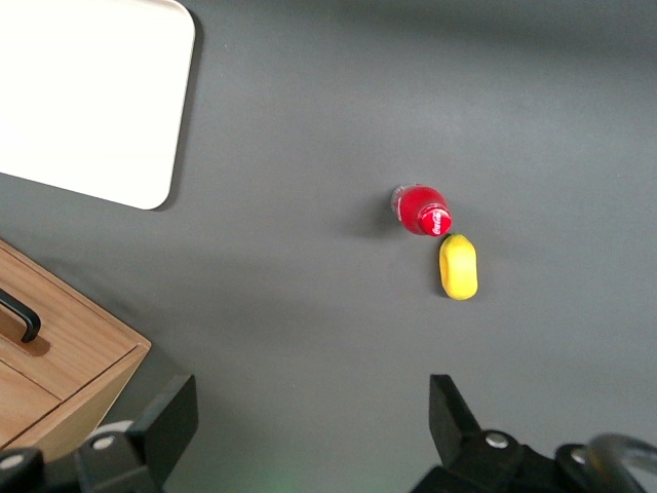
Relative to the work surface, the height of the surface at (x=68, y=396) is 0.15 meters.
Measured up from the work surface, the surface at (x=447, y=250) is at 0.04 meters.
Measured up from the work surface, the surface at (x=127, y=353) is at 0.05 meters.
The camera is 0.52 meters above the work surface.
